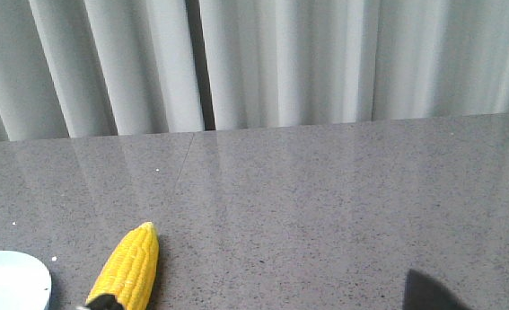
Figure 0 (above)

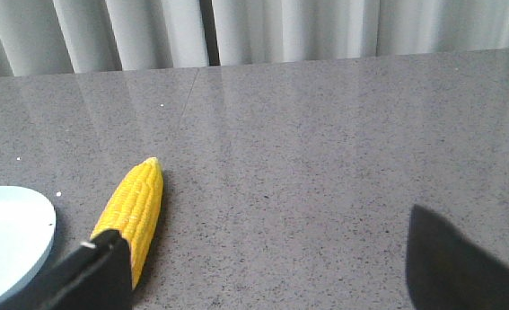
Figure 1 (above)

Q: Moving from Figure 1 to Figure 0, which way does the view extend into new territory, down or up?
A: Up.
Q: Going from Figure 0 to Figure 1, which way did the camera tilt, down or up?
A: Down.
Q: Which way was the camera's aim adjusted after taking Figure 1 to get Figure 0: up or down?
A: Up.
